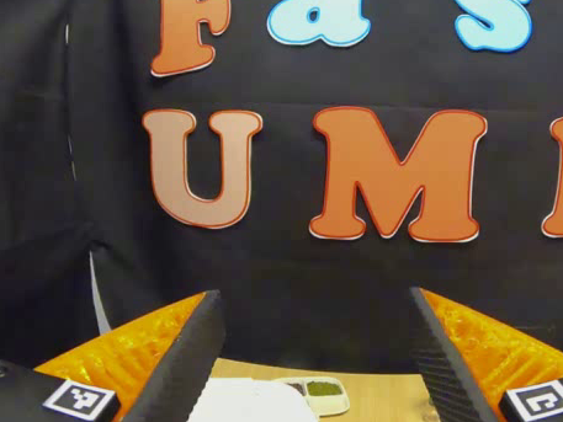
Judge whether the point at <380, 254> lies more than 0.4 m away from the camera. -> yes
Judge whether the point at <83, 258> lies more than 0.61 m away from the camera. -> yes
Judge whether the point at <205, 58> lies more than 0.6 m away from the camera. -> yes
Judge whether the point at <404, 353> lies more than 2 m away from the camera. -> no
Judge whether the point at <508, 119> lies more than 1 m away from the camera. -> no
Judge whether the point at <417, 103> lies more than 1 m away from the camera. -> no
